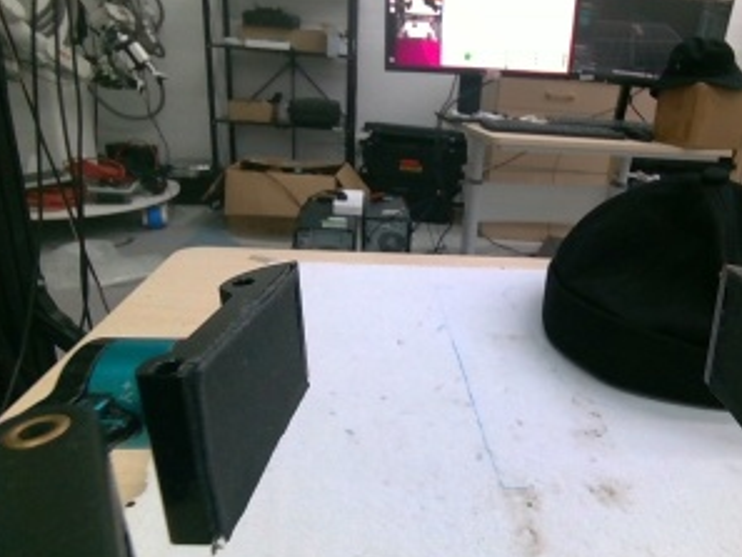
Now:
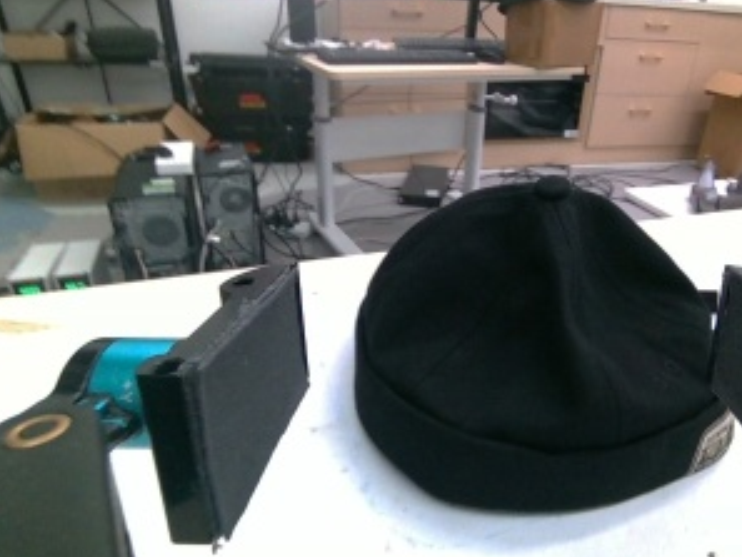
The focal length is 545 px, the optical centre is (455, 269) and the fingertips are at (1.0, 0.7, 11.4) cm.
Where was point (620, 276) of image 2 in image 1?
out of view
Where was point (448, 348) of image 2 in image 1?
[622, 280]
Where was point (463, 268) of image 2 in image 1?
[640, 228]
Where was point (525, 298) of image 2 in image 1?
[688, 252]
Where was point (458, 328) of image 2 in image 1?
[631, 269]
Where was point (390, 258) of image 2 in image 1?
[580, 224]
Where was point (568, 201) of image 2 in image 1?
[728, 186]
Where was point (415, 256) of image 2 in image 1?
[603, 219]
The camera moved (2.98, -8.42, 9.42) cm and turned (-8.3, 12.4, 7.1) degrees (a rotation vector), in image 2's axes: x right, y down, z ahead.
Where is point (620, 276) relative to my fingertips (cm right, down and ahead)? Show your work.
Match in image 1: out of view, so can't triangulate
Depth ≈ 27.7 cm
Right of the camera = (x - centre x) · depth / focal length = (620 - 455) · 27.7 / 545 = 8.4 cm
Down from the camera = (y - centre y) · depth / focal length = (276 - 269) · 27.7 / 545 = 0.4 cm
Offset = (right, down, depth) - fingertips = (8.4, 0.4, 27.7) - (1.0, 0.7, 11.4) = (7.4, -0.3, 16.3) cm
Between the fingers? no
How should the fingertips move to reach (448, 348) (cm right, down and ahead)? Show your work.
Match in image 1: (622, 280)
Lens distortion: small
With the camera's turn undone = (622, 280) rotated by (8.3, -12.4, -7.1) degrees = (496, 189)
Shift in y = 189 - 348 = -159 px
Pixels from centre = 189 - 269 = -80 px
Depth = (focal length · move down - pixels from centre · move ahead) / shift = (545 · (-8.42) - (-80) · 9.42) / (-159) = (-4588.9 - (-753.6)) / (-159) = -3835.3 / (-159) = 24.1 cm
Right of the camera = (x - centre x) · depth / focal length = (448 - 455) · 24.1 / 545 = -0.3 cm
Down from the camera = (y - centre y) · depth / focal length = (348 - 269) · 24.1 / 545 = 3.5 cm
Offset = (right, down, depth) - fingertips = (-0.3, 3.5, 24.1) - (1.0, 0.7, 11.4) = (-1.3, 2.8, 12.7) cm
Between the fingers? no
